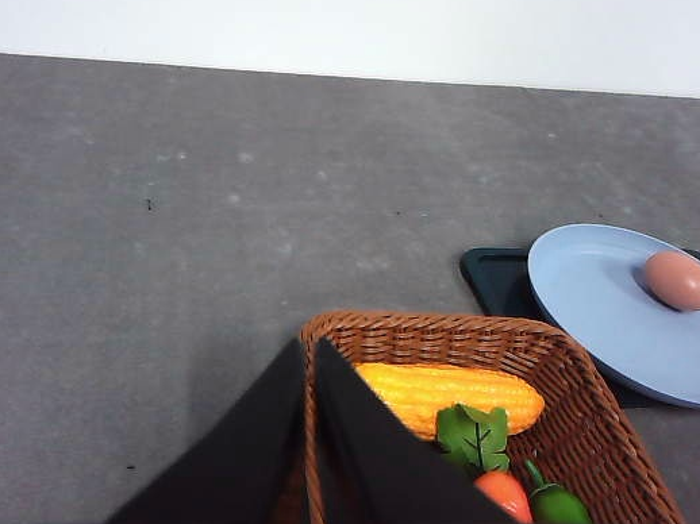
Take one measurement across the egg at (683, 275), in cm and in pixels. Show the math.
Physical size ≈ 4.7 cm
Edge pixels: (660, 299), (698, 262)
Size in the image = sqrt((698 - 660)^2 + (299 - 262)^2) = 53 px
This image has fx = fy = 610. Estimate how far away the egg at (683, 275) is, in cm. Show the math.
Distance from the camera = focal length * physical size / size in the image = 610 * 4.7 / 53 = 54.1 cm
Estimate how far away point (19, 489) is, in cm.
34.7
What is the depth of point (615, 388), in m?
0.477
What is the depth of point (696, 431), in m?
0.457
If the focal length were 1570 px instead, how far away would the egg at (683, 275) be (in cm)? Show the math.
Distance from the camera = focal length * physical size / size in the image = 1570 * 4.7 / 53 = 139.2 cm
